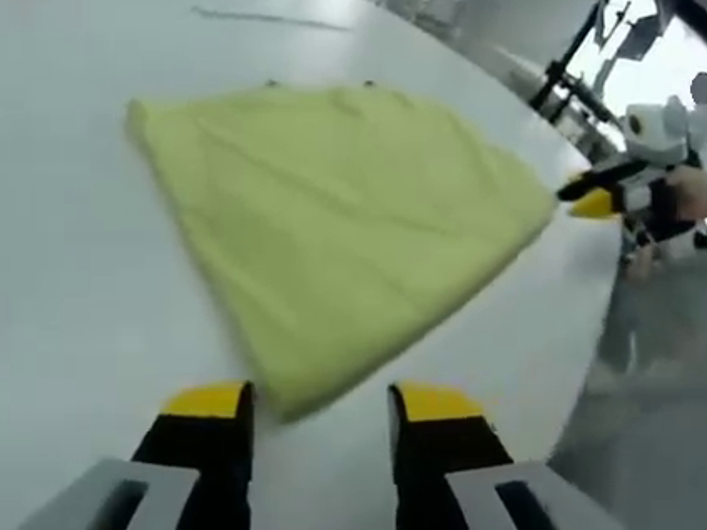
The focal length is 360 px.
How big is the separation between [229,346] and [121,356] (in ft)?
0.145

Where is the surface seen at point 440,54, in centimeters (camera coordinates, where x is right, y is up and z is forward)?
(21.4, 48.0, 70.2)

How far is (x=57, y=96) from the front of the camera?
16.7 cm

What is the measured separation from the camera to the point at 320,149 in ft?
0.747

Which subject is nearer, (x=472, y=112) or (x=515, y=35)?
(x=472, y=112)

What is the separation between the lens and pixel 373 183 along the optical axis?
0.227 metres

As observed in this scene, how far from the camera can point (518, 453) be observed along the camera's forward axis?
0.155 m

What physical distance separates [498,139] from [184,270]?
1.449 ft

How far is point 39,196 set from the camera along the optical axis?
125mm

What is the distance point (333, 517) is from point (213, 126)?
21.6 centimetres

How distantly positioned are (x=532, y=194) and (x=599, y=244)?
6.40 inches

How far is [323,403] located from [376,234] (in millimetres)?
97

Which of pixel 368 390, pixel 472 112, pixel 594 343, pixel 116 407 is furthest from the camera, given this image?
pixel 472 112

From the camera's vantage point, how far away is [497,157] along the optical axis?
13.67 inches

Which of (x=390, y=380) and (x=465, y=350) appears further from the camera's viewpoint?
(x=465, y=350)

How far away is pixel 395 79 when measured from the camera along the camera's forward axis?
42.2 cm

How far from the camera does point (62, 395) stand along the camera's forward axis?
0.292 ft

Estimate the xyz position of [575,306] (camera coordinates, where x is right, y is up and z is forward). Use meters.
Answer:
(0.194, -0.040, 0.264)

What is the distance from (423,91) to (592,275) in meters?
0.318

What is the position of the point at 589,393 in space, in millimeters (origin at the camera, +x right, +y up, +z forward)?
(177, -98, 209)

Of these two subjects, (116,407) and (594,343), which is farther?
(594,343)

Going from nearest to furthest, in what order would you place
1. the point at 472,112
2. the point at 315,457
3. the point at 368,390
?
1. the point at 315,457
2. the point at 368,390
3. the point at 472,112

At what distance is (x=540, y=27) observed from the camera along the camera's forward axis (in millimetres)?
3541
